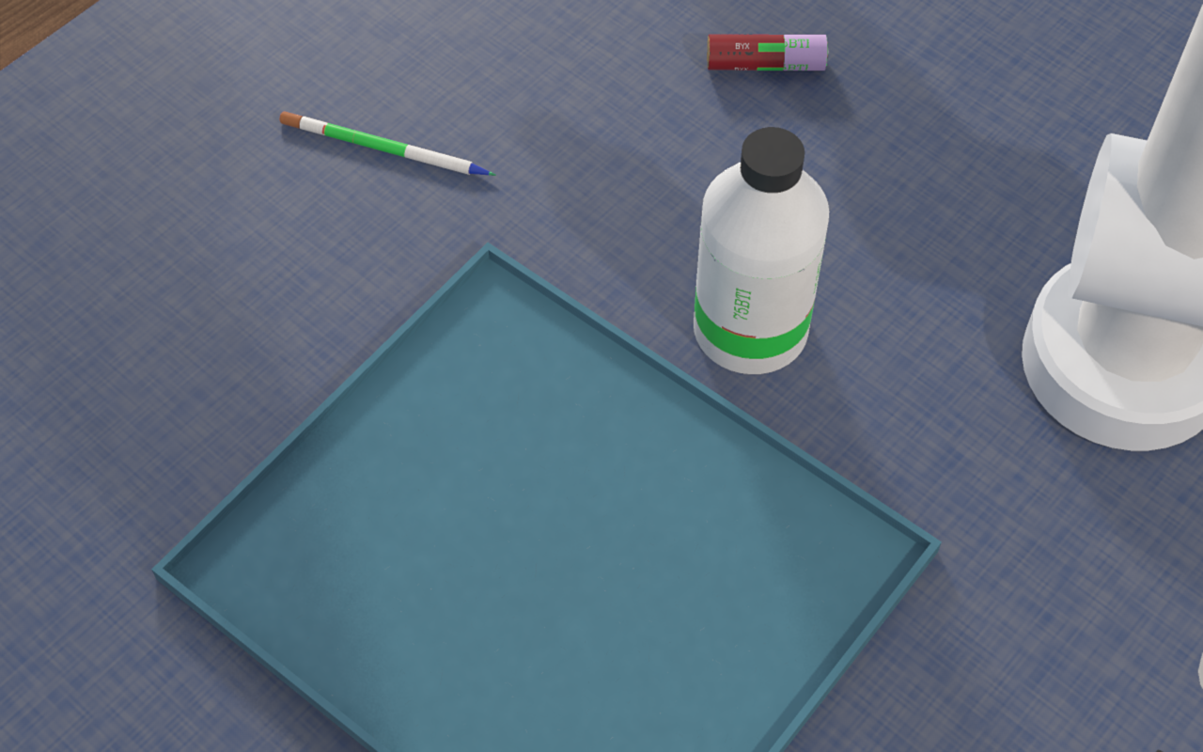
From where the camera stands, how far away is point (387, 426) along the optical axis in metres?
0.94

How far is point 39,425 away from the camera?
0.95 metres

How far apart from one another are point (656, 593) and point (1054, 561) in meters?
0.20

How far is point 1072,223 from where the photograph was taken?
101.8 centimetres

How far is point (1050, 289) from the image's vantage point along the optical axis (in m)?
0.95

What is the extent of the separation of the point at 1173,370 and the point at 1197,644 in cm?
13.8

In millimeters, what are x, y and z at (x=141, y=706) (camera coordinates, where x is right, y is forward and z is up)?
(-221, 865, -158)

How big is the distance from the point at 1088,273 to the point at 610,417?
25.5 centimetres

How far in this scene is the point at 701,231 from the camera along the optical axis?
90.5 cm

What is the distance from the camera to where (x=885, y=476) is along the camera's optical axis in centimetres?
93.2

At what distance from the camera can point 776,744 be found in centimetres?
84.3

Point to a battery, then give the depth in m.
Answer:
(767, 52), 1.062 m

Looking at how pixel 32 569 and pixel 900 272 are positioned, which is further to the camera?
pixel 900 272

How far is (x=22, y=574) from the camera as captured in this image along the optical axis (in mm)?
902

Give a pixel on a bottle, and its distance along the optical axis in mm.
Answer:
(759, 256), 876 mm

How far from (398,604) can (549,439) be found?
119mm

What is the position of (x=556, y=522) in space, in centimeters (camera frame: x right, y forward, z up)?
(-2.3, 91.4, -7.4)

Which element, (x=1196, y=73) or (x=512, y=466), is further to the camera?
(x=512, y=466)

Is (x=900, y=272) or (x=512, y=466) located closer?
(x=512, y=466)
